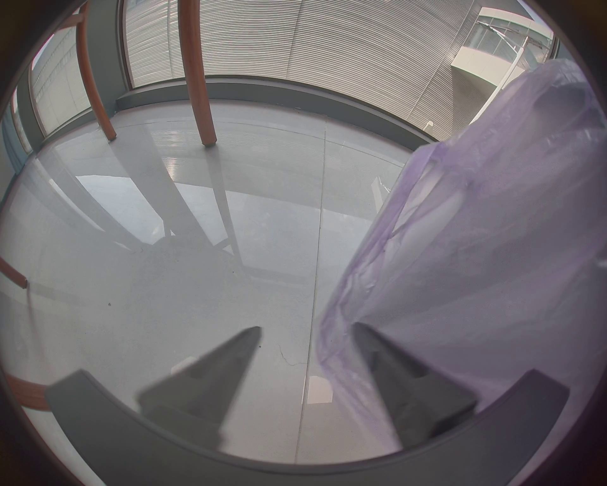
**I want to know how far the surface at [304, 263] is from the camera. [centimeters] A rough figure will do. Don't use digits.**
seventeen centimetres

**Okay, how far behind the surface at [291, 172] does the surface at [340, 160] sit in centimeters? A rough figure will do. Don't use digits.**
four centimetres

**Say whether the surface at [355, 116] sits closer to the lens than the surface at [312, 172] does. (yes/no)**
no

**From where this photo was taken, how far away is the surface at [281, 164] in centimeters? A rough figure will do. Don't use digits.**
twenty-two centimetres

**Please tell me the depth of the surface at [312, 150] as seen from the camera. [centimeters] A rough figure will do. Don't use digits.**
twenty-five centimetres

**Please give distance of the surface at [312, 150] from the surface at [355, 116]. [centimeters] A rough figure will do. Don't use digits.**
twenty-two centimetres

